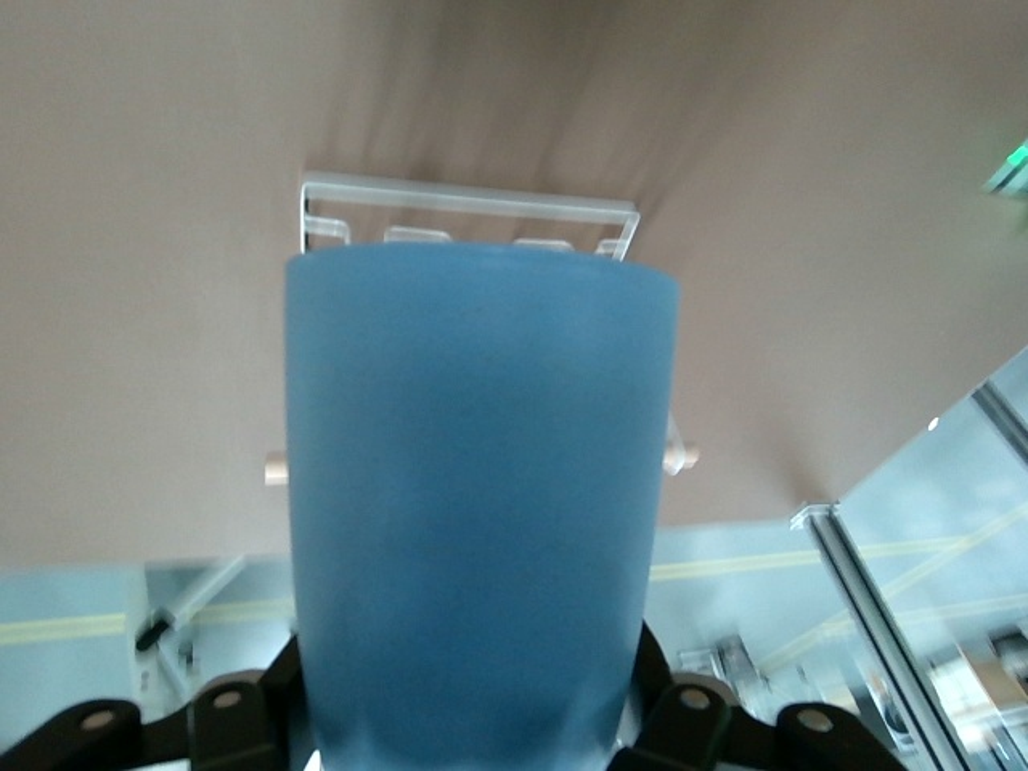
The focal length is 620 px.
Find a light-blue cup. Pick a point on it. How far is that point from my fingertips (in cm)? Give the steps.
Where the fingertips would meet: at (480, 628), depth ≈ 16.4 cm
Light-blue cup: at (481, 500), depth ≈ 9.1 cm
Forward = object depth - fingertip depth = 9.1 - 16.4 = -7.3 cm
Right of the fingertips ≈ 0.5 cm
Down from the fingertips ≈ -4.7 cm
Distance = sqrt(forward^2 + right^2 + down^2) = sqrt((-7.3)^2 + 0.5^2 + (-4.7)^2) = 8.7 cm
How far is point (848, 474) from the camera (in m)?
0.874
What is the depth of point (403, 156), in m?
0.372
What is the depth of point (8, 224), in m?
0.356
